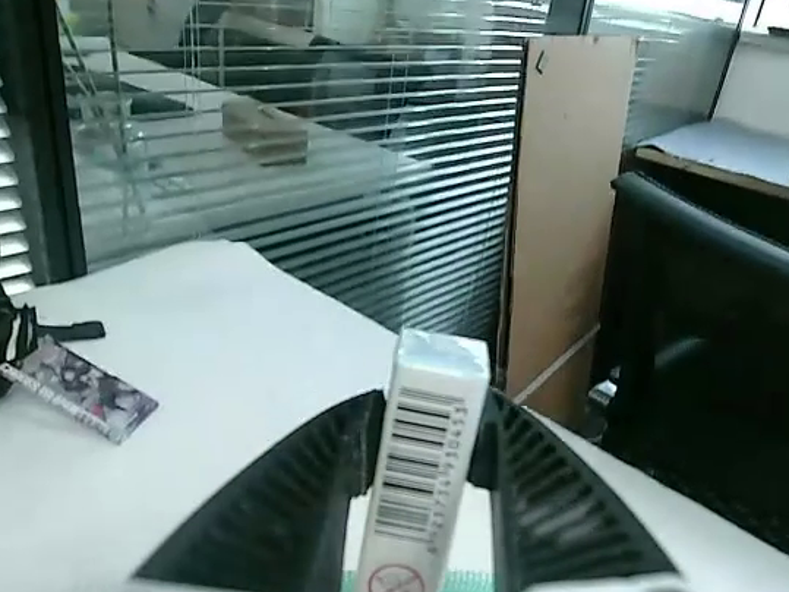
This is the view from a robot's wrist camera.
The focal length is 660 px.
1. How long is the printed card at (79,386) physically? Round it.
Around 10 cm long.
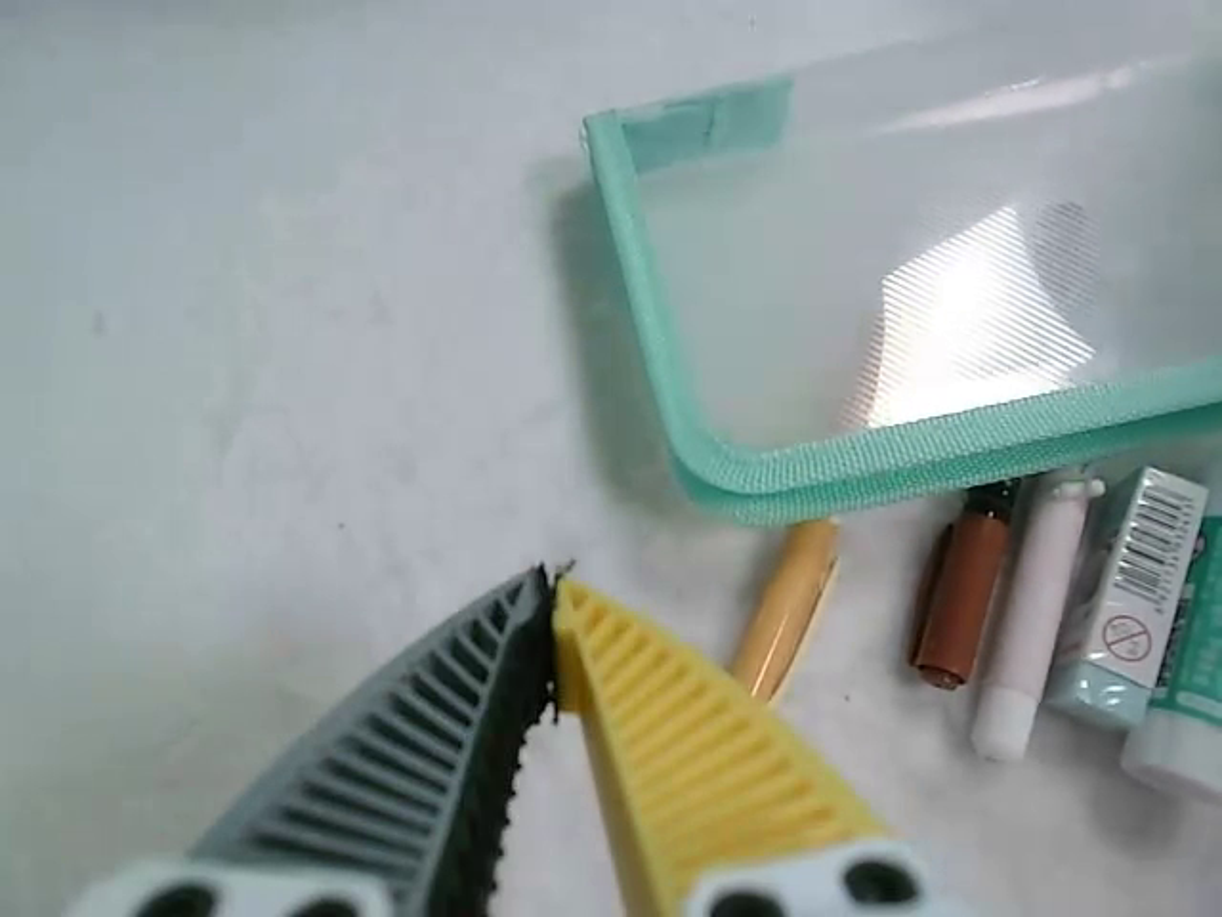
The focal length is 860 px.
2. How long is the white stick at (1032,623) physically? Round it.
Around 7 cm long.
